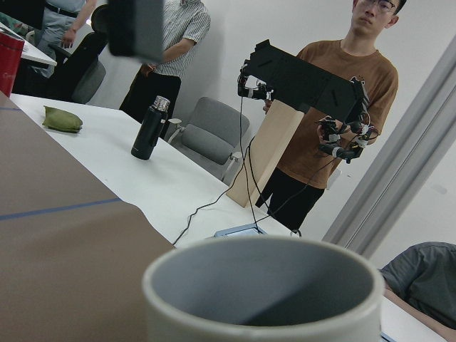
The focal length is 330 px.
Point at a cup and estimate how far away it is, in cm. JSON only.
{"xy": [246, 288], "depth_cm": 16.0}
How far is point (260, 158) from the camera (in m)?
1.176
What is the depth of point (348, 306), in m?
0.135
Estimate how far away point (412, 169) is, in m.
0.390
